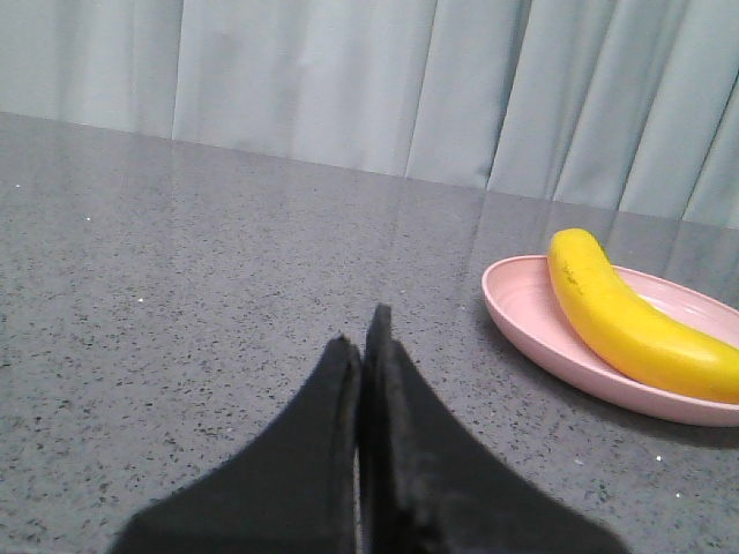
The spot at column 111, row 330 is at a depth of 30.2 centimeters.
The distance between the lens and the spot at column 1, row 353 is 26.9 centimeters.
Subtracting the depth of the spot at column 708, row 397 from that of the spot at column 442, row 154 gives 46.4 centimeters.
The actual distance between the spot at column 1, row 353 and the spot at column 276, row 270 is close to 18.0 centimeters.
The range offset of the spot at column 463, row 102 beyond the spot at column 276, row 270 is 32.7 centimeters.
